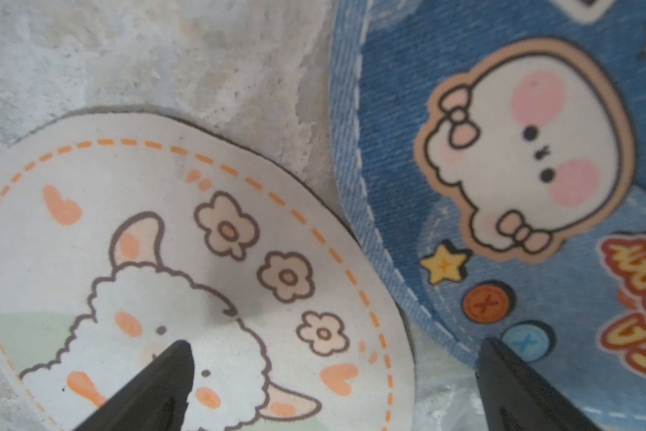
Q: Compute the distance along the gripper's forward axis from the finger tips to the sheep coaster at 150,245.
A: 15 millimetres in the pointing direction.
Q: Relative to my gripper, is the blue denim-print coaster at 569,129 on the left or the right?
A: Should be right.
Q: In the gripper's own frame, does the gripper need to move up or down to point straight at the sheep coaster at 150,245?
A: Shift up.
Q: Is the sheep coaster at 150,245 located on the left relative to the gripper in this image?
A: Yes.
